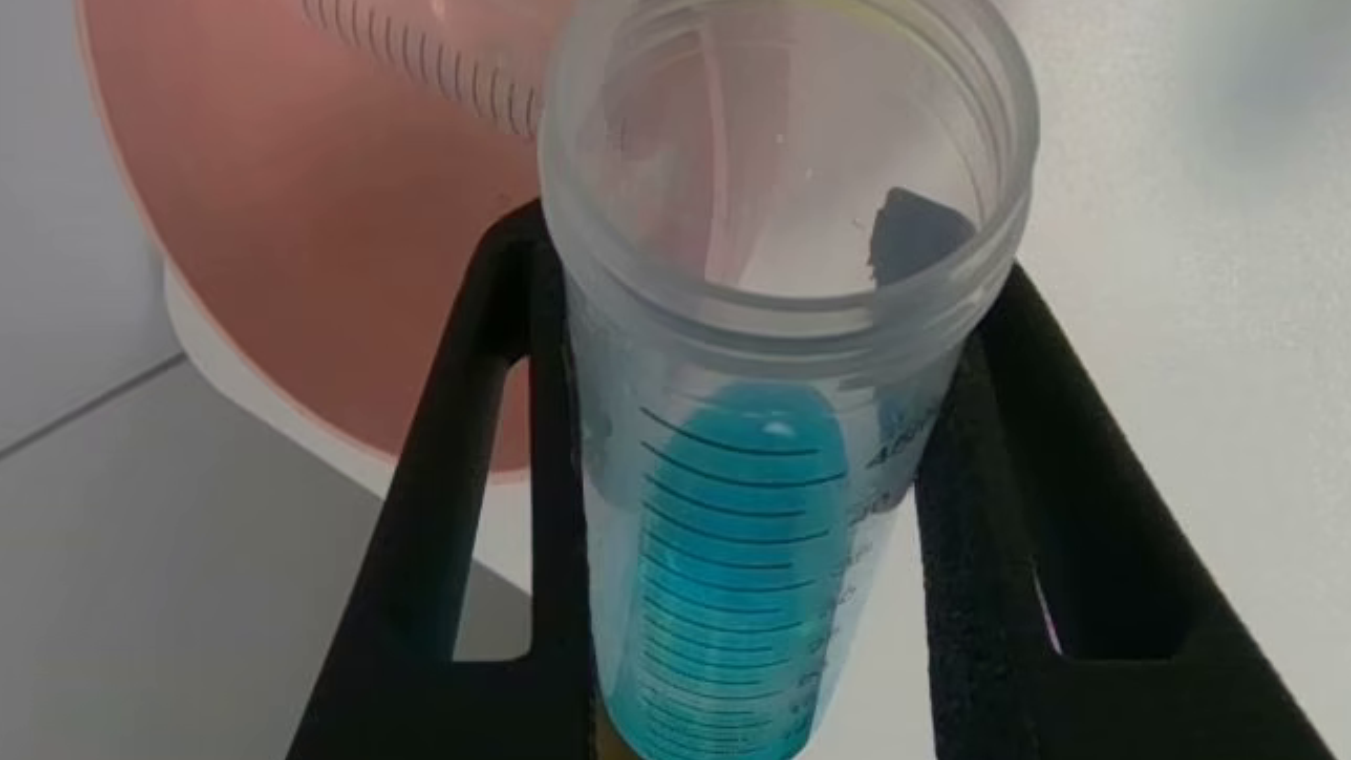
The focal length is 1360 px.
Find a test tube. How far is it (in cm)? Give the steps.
Pixel: (716, 22)
Edges: (574, 368), (975, 321)
Size in pixels = sqrt((975 - 574)**2 + (368 - 321)**2) = 404 px
Actual size ~ 3.2 cm
Depth = focal length * actual size / size in pixels = 1360 * 3.2 / 404 = 10.8 cm
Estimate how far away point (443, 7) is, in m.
0.262
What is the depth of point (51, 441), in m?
0.413
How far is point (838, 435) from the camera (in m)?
0.105
